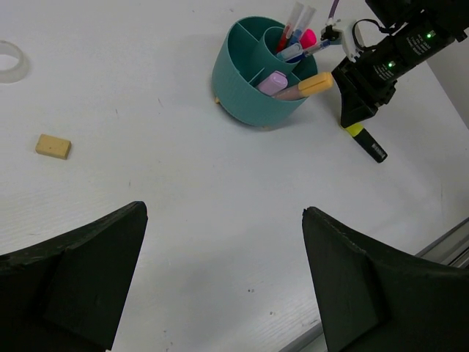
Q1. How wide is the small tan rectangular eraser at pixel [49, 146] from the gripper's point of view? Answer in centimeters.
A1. From the image, the width of the small tan rectangular eraser at pixel [49, 146] is estimated at 2.4 centimeters.

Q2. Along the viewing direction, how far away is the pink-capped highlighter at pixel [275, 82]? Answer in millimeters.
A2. From the lens, the pink-capped highlighter at pixel [275, 82] is about 340 millimeters away.

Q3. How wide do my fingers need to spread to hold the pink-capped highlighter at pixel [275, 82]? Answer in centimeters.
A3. A grasp on the pink-capped highlighter at pixel [275, 82] requires a jaw opening of about 2.2 centimeters.

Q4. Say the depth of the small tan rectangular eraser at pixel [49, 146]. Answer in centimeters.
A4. The distance from the camera to the small tan rectangular eraser at pixel [49, 146] is 34.0 centimeters.

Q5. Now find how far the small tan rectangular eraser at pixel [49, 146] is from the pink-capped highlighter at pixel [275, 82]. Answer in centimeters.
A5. The vector from the pink-capped highlighter at pixel [275, 82] to the small tan rectangular eraser at pixel [49, 146] has a length of 28.0 centimeters.

